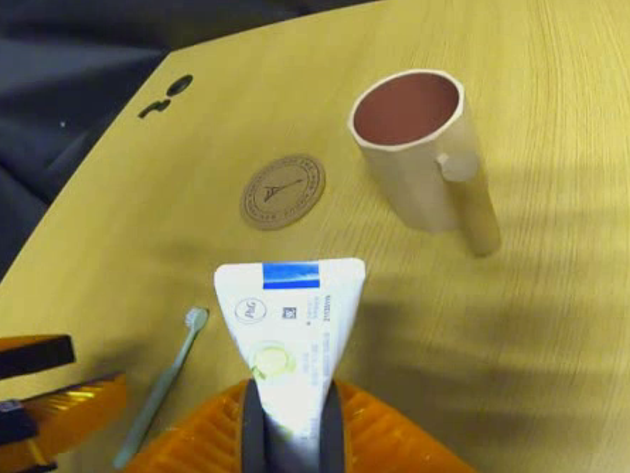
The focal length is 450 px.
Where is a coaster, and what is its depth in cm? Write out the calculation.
Position in the image: (281, 193)
Opposite edges: (243, 218), (322, 166)
Span in pixels = √((322 − 243)² + (218 − 166)²) = 95 px
Actual span ≈ 9.5 cm
Distance = focal length × actual span / span in pixels = 450 × 9.5 / 95 = 45.0 cm
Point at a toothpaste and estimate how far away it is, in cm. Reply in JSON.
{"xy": [289, 340], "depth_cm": 13.6}
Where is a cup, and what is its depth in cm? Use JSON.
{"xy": [411, 150], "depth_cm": 26.0}
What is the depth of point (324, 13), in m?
0.678
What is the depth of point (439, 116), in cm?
31.2
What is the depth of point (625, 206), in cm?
24.5
